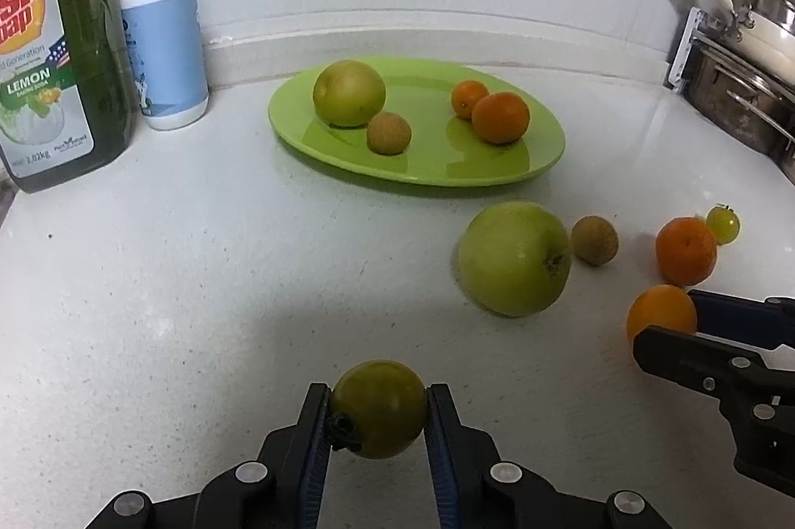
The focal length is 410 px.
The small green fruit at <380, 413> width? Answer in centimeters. 2.6
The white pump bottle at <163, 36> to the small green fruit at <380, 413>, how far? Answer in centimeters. 29.3
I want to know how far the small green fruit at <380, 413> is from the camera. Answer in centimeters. 10.4
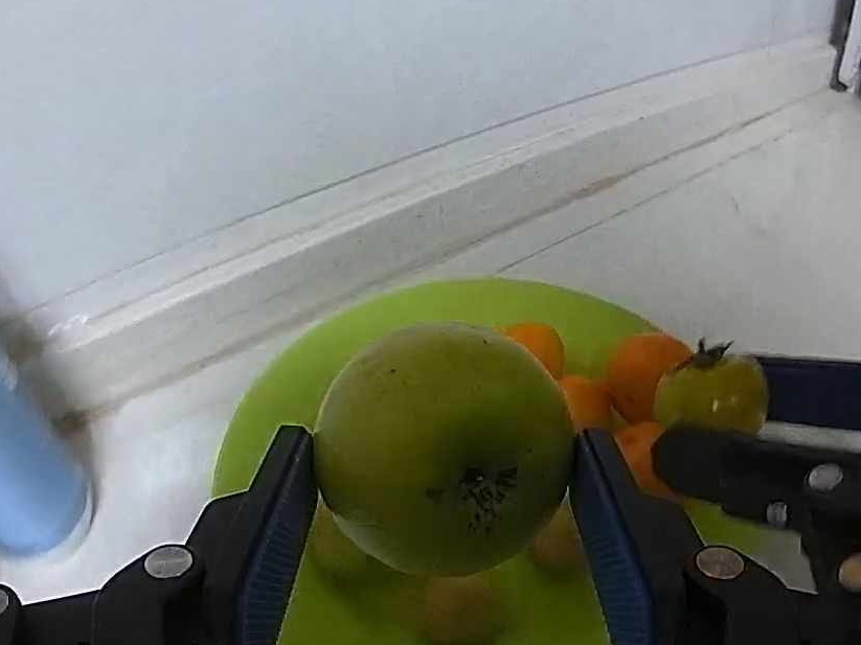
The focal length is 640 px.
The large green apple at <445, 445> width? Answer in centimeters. 4.6
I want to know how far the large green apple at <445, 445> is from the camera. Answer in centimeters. 10.1
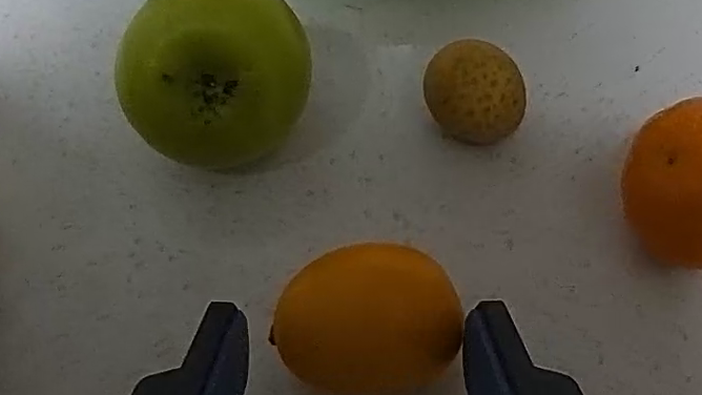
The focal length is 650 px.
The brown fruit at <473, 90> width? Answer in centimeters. 2.7
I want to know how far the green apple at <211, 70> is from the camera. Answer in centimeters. 14.7
